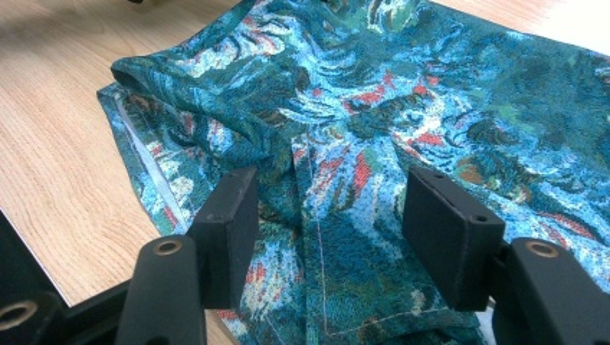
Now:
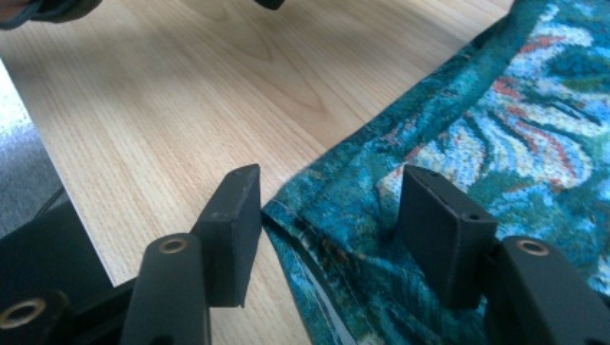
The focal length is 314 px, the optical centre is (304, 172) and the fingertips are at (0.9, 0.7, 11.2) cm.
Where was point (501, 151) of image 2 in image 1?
[244, 50]
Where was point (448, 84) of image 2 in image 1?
[218, 18]
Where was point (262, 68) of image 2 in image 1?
[96, 38]
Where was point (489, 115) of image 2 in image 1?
[242, 34]
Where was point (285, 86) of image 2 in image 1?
[110, 46]
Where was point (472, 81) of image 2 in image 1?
[230, 17]
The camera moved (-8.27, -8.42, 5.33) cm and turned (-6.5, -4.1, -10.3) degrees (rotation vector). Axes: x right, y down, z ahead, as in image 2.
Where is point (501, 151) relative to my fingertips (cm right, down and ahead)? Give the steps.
Match in image 1: (244, 50)
Lens distortion: small
With the camera's turn undone = (244, 50) rotated by (6.5, 4.1, 10.3) degrees = (291, 1)
Shift in x = 291 - 501 = -210 px
Pixels from centre = 291 - 304 = -13 px
Depth = (focal length · move right - pixels from centre · move ahead) / shift = (314 · (-8.27) - (-13) · 5.33) / (-210) = (-2596.78 - (-69.29)) / (-210) = -2527.49 / (-210) = 12.0 cm
Right of the camera = (x - centre x) · depth / focal length = (501 - 304) · 12.0 / 314 = 7.5 cm
Down from the camera = (y - centre y) · depth / focal length = (151 - 172) · 12.0 / 314 = -0.8 cm
From the fingertips = (right, down, depth) - fingertips = (7.5, -0.8, 12.0) - (0.9, 0.7, 11.2) = (6.6, -1.5, 0.8) cm
Between the fingers? no
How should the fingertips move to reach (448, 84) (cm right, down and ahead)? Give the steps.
Match in image 1: (218, 18)
Lens distortion: small
With the camera's turn undone = (218, 18) rotated by (6.5, 4.1, 10.3) degrees = (270, -38)
Shift in x = 270 - 448 = -178 px
Pixels from centre = 270 - 304 = -34 px
Depth = (focal length · move right - pixels from centre · move ahead) / shift = (314 · (-8.27) - (-34) · 5.33) / (-178) = (-2596.78 - (-181.22)) / (-178) = -2415.56 / (-178) = 13.6 cm
Right of the camera = (x - centre x) · depth / focal length = (448 - 304) · 13.6 / 314 = 6.2 cm
Down from the camera = (y - centre y) · depth / focal length = (84 - 172) · 13.6 / 314 = -3.8 cm
From the fingertips = (right, down, depth) - fingertips = (6.2, -3.8, 13.6) - (0.9, 0.7, 11.2) = (5.3, -4.5, 2.4) cm
Between the fingers? no
